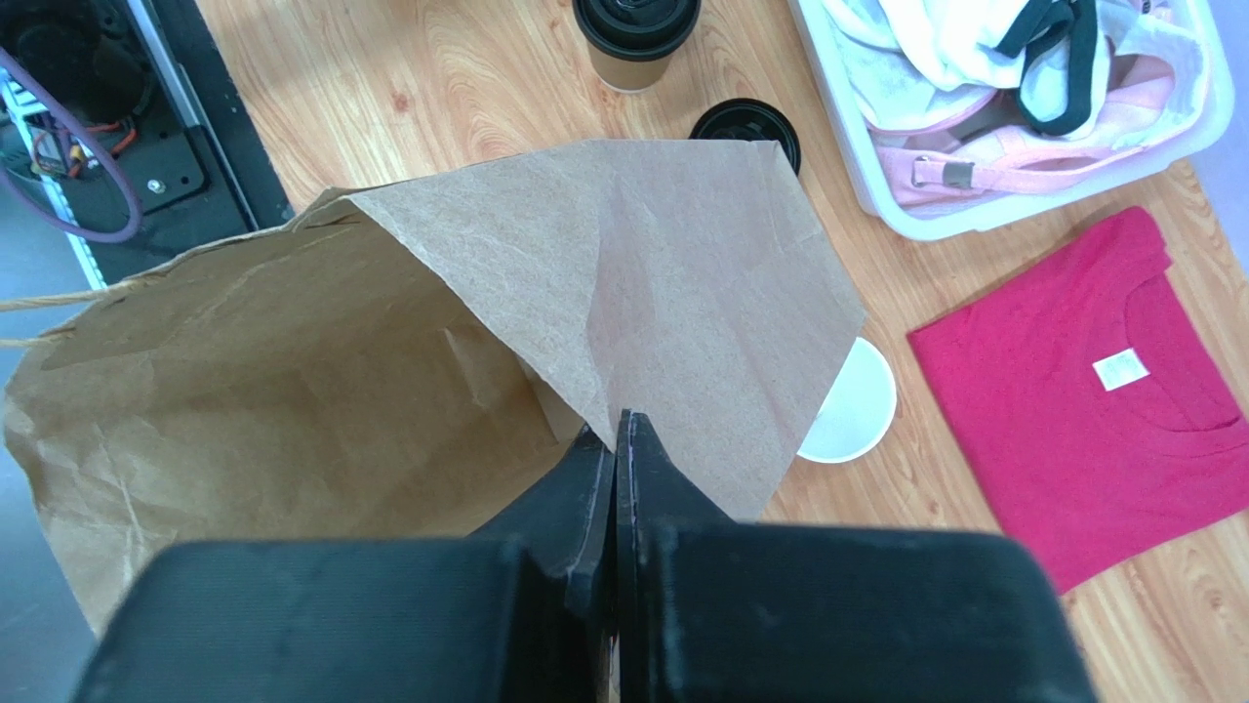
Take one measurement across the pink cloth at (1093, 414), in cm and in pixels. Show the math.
Physical size ≈ 24.9 cm
Edge pixels: (1027, 271), (1154, 545)
Size in pixels = √((1154 - 1027)² + (545 - 271)²) = 302 px
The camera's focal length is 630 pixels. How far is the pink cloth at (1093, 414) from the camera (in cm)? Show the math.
Distance from the camera = focal length · physical size / size in pixels = 630 · 24.9 / 302 = 51.9 cm
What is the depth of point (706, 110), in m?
0.52
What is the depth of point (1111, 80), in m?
0.46
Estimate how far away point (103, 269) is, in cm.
49.6
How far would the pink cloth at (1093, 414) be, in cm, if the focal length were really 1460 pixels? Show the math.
Distance from the camera = focal length · physical size / size in pixels = 1460 · 24.9 / 302 = 120.4 cm
